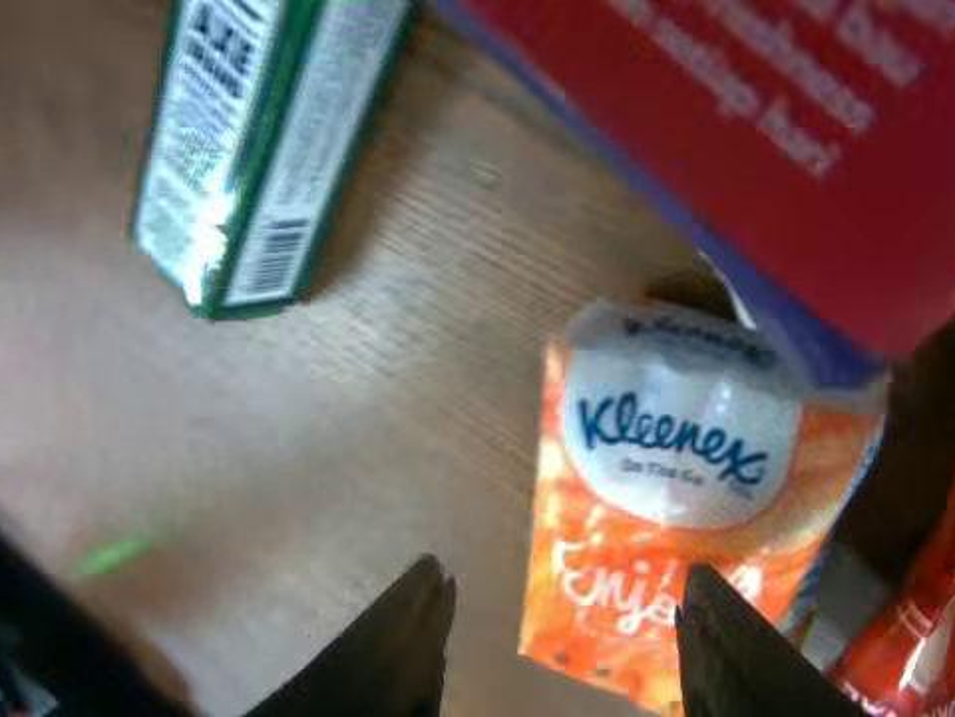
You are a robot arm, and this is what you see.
Does the packet near column 699, row 459 appear on the left or right relative to the tool tip?
=> Right
I'd like the distance from the camera to the packet near column 699, row 459. Measure in cm.
=> 10.2 centimetres
What's the along-axis gap between the gripper tips and the green box near column 275, row 62, in cm?
=> 6.3 centimetres
The packet near column 699, row 459 relative to the end effector axis, up/down, as seen from the wrist camera, in cm?
=> Up by 1.4 centimetres
To get my fingers lined up with the green box near column 275, row 62, which way and how far do I move sideways, in cm?
=> Left by 5.5 centimetres
